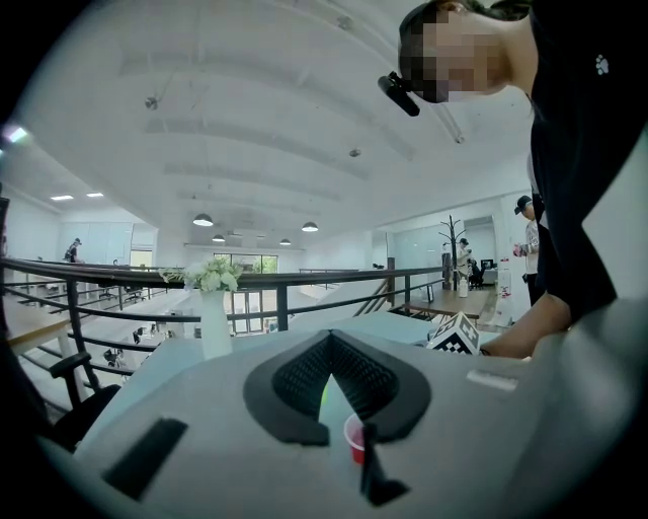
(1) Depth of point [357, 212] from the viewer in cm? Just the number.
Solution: 498
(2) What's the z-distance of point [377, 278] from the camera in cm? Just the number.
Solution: 136
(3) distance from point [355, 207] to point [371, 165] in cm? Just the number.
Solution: 151
